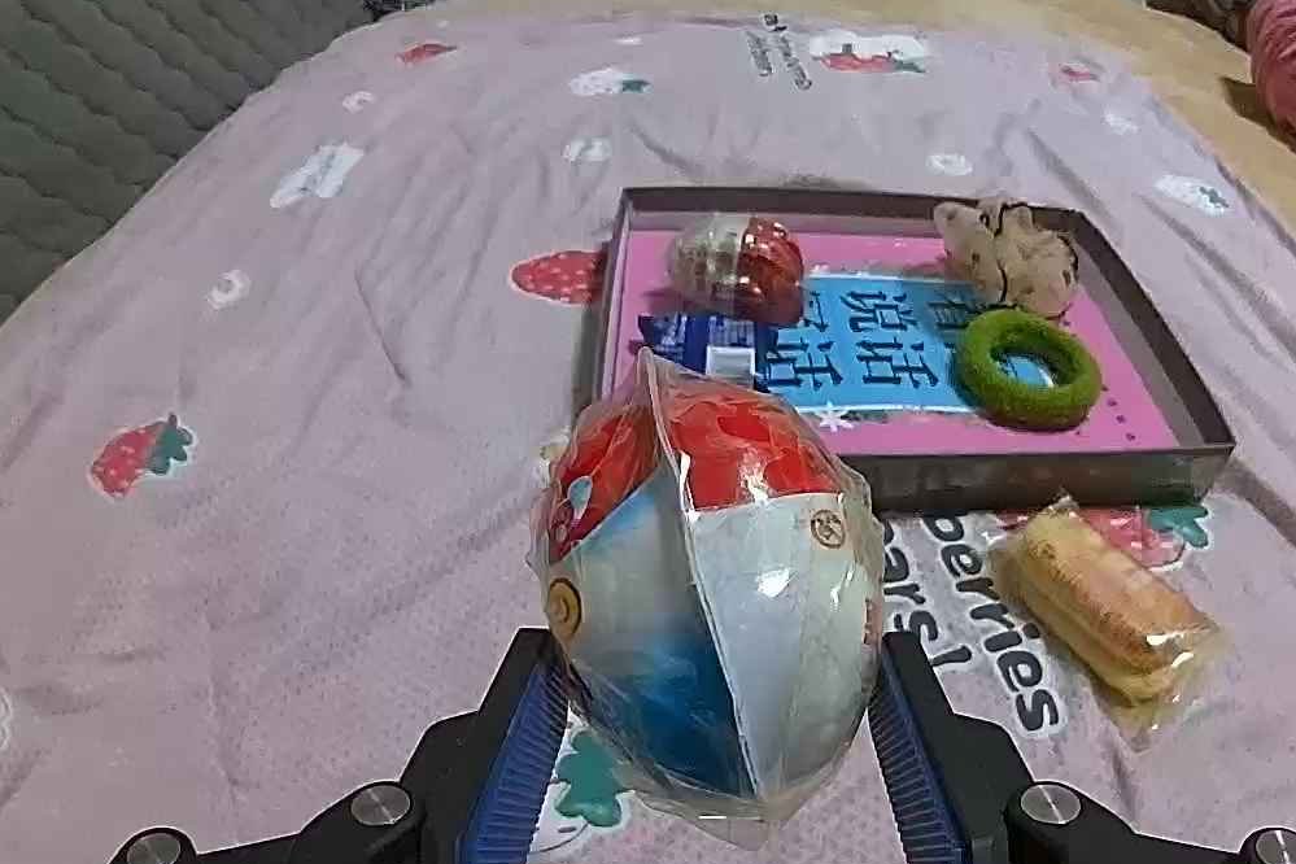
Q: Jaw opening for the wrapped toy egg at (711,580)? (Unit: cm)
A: 5.2 cm
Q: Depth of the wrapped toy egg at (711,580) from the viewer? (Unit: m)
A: 0.098 m
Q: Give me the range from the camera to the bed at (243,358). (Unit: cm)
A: 37.9 cm
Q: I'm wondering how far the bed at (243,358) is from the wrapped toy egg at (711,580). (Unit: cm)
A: 38.7 cm
